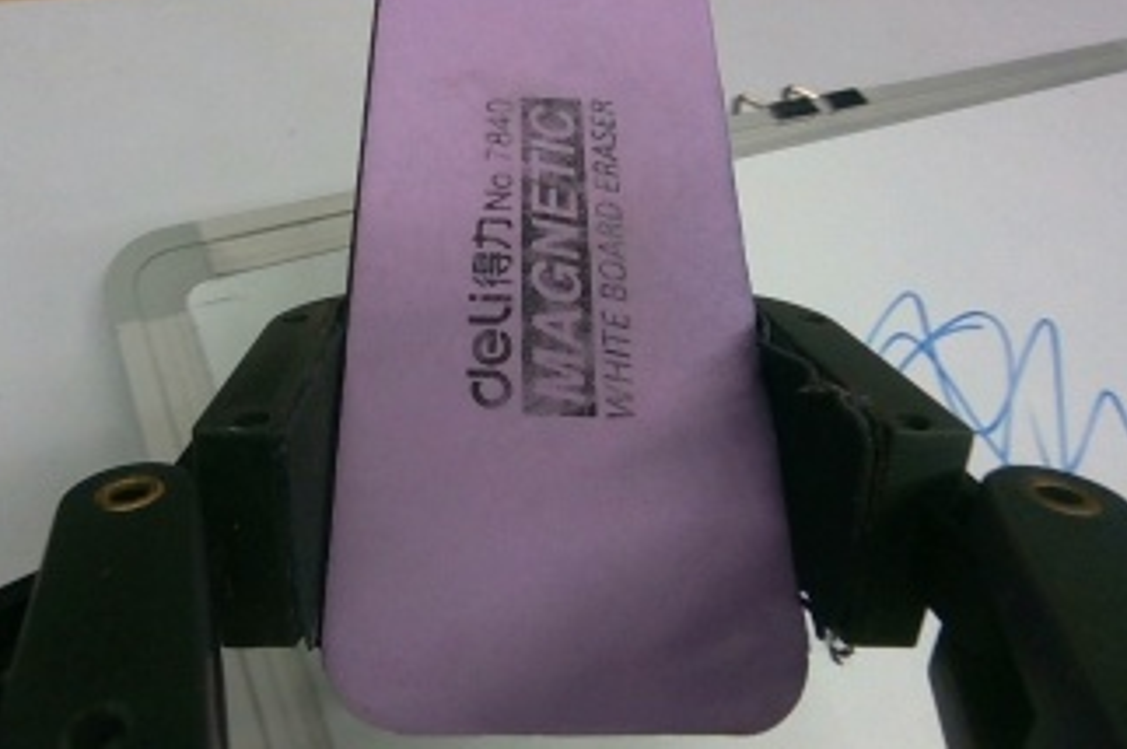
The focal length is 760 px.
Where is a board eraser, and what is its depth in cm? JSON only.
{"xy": [561, 589], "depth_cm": 7.3}
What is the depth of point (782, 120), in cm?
26.0
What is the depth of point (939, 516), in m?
0.068
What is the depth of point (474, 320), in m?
0.081
